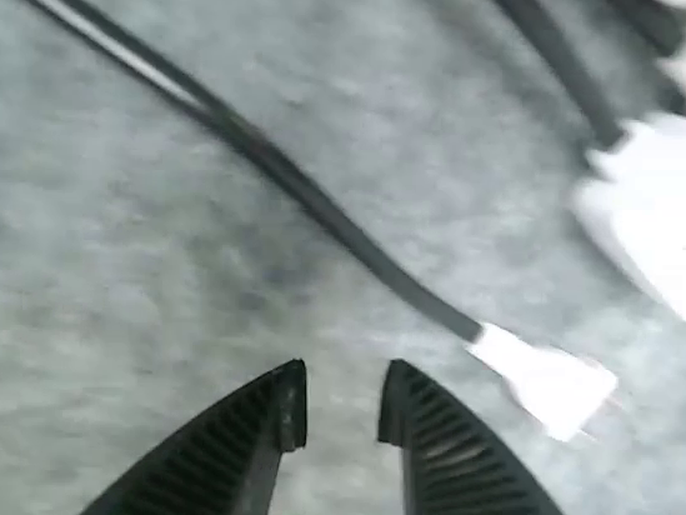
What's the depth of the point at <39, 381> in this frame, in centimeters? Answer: Depth: 12.6 cm.
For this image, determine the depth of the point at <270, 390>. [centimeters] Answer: About 11.2 cm from the camera.
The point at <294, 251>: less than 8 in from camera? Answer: yes
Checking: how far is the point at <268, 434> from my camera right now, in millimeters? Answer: The depth is 105 mm.
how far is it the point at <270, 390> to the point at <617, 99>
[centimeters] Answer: ~12.0 cm
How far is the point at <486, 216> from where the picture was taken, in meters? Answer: The depth is 0.156 m.
